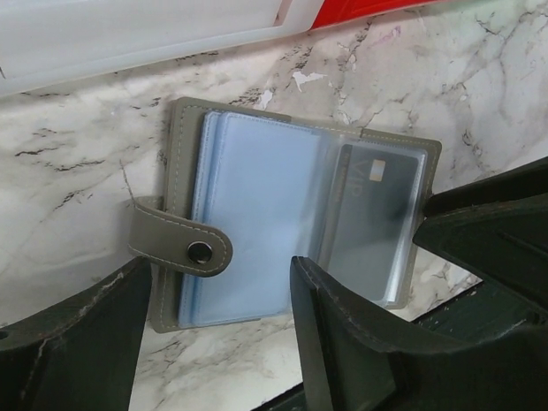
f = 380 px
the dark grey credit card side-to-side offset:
0.079 m right
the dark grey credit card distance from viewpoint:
0.208 m
